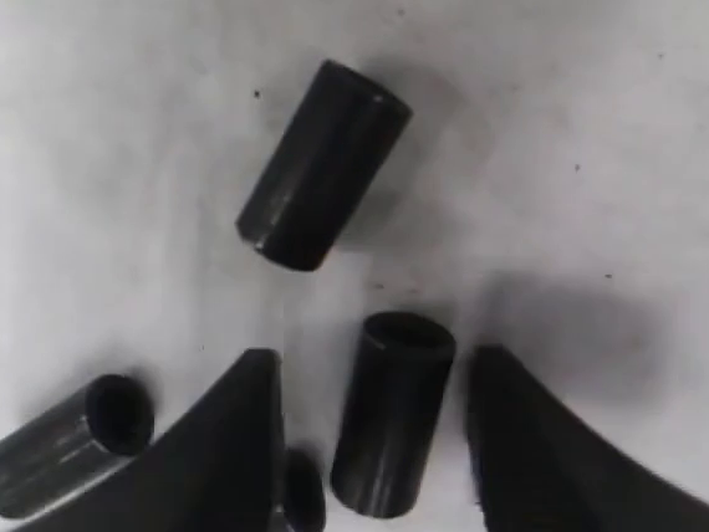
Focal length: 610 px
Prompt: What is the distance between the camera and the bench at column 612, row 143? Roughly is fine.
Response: 11 cm

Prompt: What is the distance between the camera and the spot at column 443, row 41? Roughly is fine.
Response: 11 cm

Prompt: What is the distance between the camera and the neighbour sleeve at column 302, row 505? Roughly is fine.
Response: 13 cm

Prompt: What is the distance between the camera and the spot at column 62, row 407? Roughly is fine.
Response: 13 cm

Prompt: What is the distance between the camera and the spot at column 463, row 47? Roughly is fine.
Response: 11 cm

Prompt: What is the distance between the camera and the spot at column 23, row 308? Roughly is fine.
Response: 14 cm

